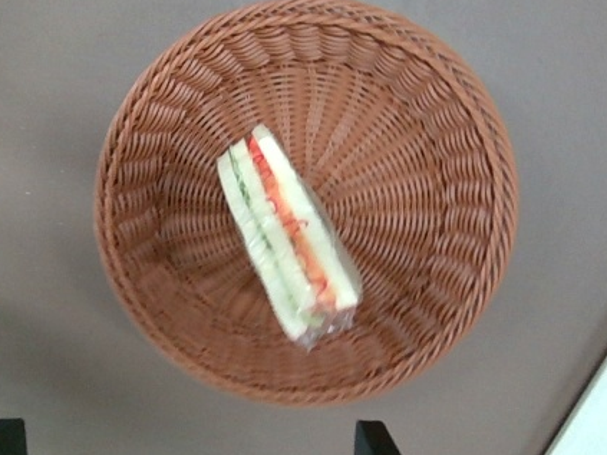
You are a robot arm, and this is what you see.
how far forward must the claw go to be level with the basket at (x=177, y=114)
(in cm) ~27.3 centimetres
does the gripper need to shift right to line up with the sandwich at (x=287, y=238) yes
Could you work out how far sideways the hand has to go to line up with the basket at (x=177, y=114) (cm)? 3.0 centimetres to the left
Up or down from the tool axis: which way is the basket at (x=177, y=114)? up
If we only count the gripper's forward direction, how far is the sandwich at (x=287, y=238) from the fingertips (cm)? ~19.9 centimetres
